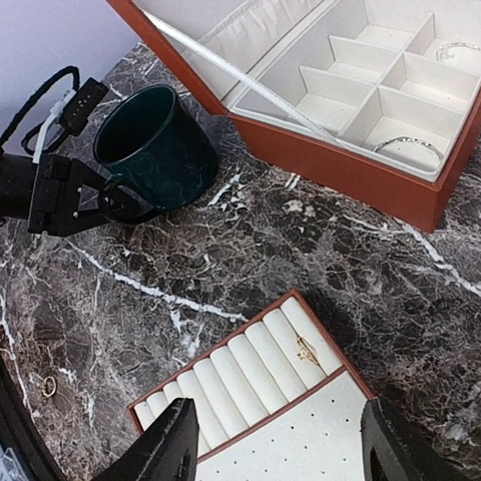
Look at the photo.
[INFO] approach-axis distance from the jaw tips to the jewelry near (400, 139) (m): 0.21
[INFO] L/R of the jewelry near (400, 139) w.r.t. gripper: right
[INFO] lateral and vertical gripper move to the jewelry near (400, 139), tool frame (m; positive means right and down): (0.10, -0.05)
